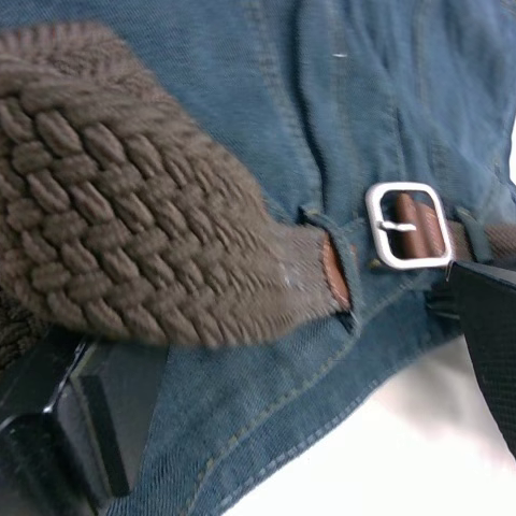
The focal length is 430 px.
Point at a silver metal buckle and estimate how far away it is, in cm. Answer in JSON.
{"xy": [375, 194], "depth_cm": 19.1}
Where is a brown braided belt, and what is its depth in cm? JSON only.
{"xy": [129, 228], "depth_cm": 6.2}
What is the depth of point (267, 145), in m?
0.159
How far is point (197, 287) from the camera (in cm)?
6.8
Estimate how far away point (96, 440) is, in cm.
6.4
